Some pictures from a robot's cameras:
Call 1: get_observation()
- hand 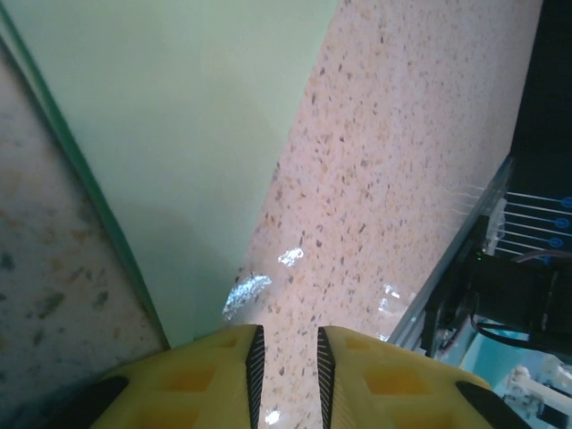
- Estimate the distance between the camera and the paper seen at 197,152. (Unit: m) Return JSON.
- {"estimate_m": 0.072}
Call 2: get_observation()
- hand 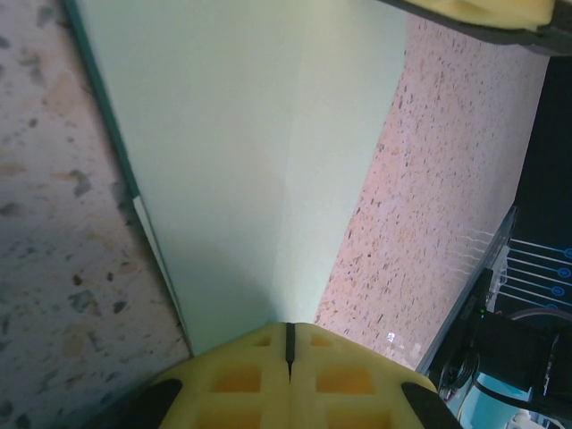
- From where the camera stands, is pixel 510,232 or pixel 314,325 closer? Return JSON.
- {"estimate": "pixel 314,325"}
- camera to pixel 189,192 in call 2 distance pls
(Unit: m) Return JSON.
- {"estimate_m": 0.063}
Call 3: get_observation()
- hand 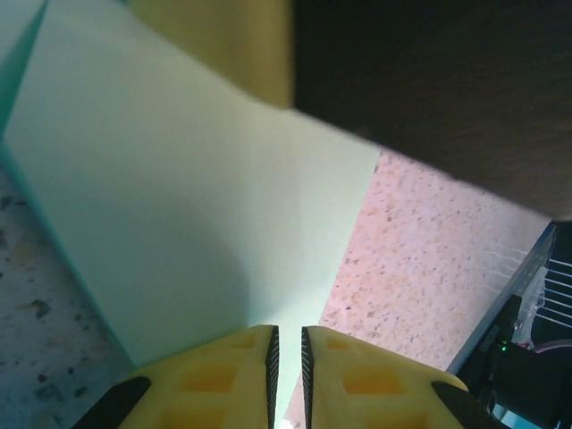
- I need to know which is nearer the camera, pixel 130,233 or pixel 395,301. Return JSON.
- {"estimate": "pixel 130,233"}
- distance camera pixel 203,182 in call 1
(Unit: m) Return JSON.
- {"estimate_m": 0.075}
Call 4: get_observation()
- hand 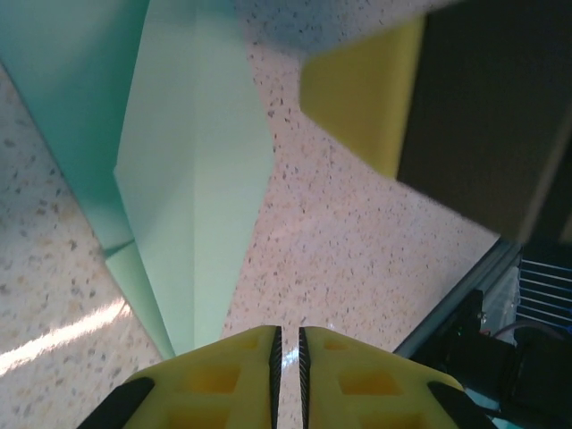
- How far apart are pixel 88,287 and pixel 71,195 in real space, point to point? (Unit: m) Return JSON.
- {"estimate_m": 0.036}
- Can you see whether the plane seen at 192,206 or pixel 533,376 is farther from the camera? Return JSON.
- {"estimate": "pixel 533,376"}
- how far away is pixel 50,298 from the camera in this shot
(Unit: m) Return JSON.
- {"estimate_m": 0.126}
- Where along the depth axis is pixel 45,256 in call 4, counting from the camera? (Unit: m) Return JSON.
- {"estimate_m": 0.123}
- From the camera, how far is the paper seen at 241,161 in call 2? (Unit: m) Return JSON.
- {"estimate_m": 0.072}
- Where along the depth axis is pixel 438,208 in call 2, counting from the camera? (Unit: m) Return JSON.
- {"estimate_m": 0.197}
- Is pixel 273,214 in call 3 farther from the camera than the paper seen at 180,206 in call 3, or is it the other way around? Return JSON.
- {"estimate": "pixel 273,214 in call 3"}
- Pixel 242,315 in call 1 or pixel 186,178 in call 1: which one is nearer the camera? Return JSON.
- {"estimate": "pixel 186,178 in call 1"}
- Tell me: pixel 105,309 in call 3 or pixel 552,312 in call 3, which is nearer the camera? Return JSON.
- {"estimate": "pixel 105,309 in call 3"}
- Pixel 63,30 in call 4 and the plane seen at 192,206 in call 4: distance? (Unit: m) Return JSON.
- {"estimate_m": 0.080}
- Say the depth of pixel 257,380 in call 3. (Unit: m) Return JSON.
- {"estimate_m": 0.062}
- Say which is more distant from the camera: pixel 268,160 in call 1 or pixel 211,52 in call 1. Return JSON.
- {"estimate": "pixel 268,160 in call 1"}
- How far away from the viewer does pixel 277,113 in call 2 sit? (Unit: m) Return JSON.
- {"estimate_m": 0.077}
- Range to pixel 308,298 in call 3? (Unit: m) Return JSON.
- {"estimate_m": 0.120}
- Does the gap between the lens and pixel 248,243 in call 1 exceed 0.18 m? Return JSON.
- {"estimate": false}
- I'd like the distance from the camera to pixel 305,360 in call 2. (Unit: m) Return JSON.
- {"estimate_m": 0.069}
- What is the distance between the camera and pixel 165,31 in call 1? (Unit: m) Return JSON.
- {"estimate_m": 0.061}
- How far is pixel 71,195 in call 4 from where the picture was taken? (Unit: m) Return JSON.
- {"estimate_m": 0.126}
